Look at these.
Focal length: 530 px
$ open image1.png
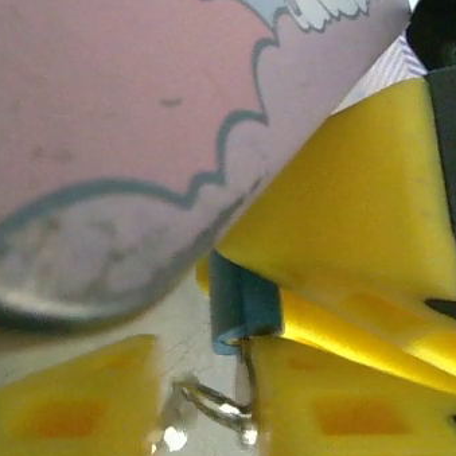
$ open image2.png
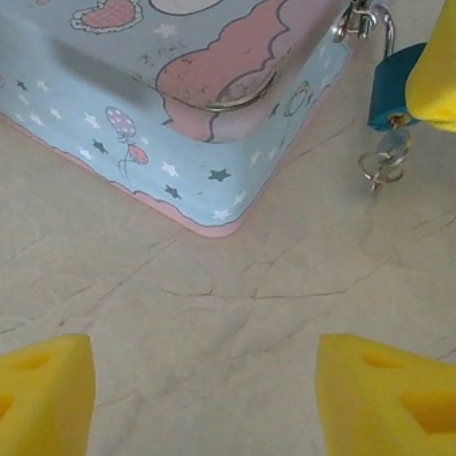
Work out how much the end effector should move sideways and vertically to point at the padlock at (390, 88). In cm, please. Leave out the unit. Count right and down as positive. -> 6.4, -1.6
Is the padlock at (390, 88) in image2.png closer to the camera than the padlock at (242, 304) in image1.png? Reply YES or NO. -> NO
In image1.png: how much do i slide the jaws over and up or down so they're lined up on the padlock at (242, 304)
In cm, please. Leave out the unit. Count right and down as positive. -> 0.6, -1.2
